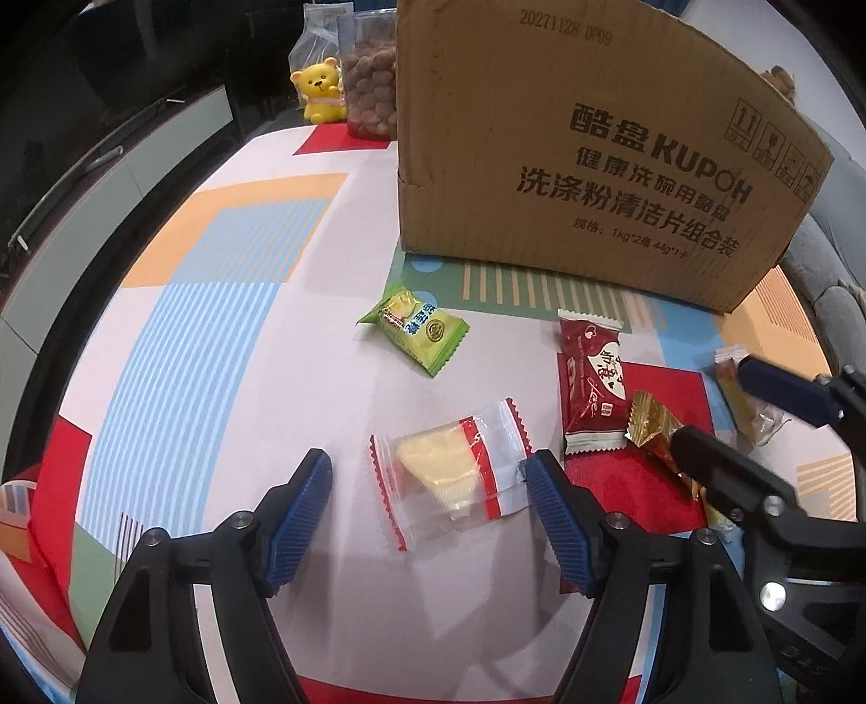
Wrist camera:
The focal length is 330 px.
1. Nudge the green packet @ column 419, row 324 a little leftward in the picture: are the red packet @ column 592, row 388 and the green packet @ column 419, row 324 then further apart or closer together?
further apart
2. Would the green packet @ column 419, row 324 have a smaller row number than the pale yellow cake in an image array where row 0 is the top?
yes
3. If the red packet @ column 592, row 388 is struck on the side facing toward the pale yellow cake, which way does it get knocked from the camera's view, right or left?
right
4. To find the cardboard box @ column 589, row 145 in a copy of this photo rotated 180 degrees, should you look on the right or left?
left
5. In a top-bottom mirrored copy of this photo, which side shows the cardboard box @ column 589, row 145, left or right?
right
